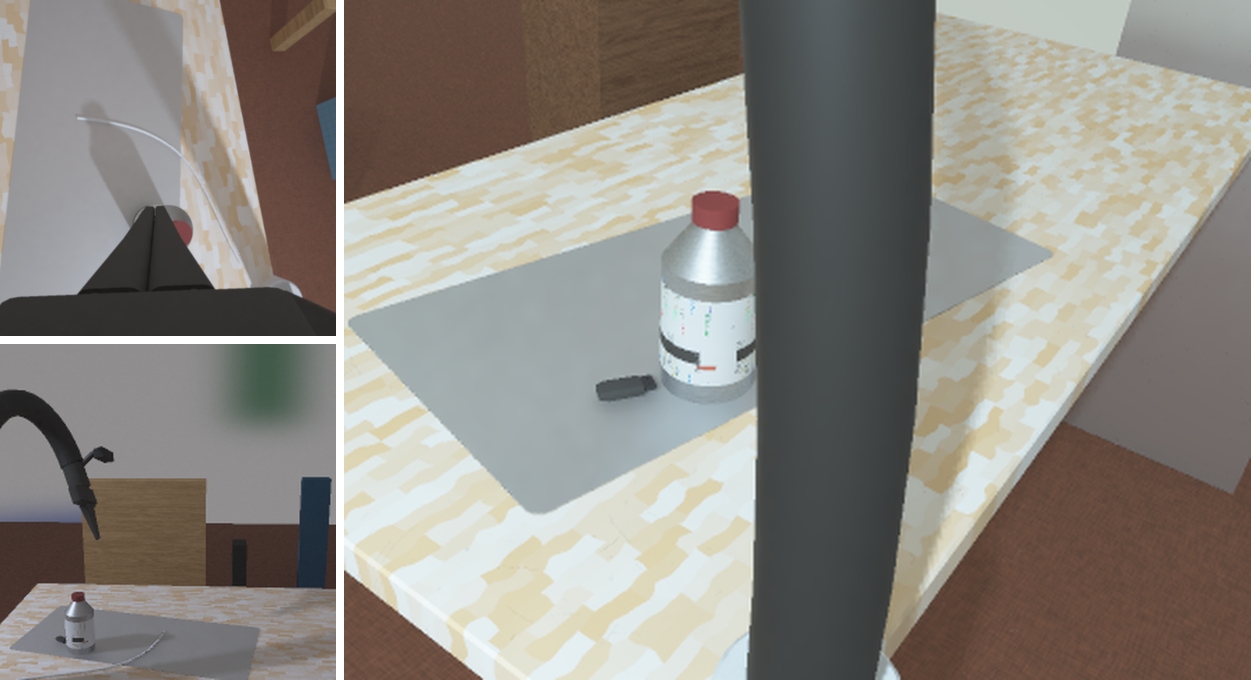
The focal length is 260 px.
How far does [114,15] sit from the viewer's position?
1.493 feet

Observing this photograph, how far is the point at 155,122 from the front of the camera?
45.2 cm

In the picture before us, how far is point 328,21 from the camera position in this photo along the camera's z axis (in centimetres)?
183.3

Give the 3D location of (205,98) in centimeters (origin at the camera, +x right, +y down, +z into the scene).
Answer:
(7.0, -13.0, 48.9)

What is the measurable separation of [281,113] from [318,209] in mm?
623

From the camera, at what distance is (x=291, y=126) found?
63.54 inches

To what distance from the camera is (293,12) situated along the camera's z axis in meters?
1.744

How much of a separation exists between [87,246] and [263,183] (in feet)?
4.240

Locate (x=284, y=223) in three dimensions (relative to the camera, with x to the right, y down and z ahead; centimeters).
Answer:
(66.9, 31.9, 150.7)

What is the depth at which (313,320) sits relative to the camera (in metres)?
0.367

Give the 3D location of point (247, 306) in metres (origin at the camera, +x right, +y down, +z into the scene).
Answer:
(0.025, 0.043, 0.081)

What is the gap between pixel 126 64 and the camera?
450mm

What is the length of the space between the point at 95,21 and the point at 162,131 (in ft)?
0.706

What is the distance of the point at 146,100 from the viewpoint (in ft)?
1.484

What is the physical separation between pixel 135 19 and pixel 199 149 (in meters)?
0.258

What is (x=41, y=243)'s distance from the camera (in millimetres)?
376
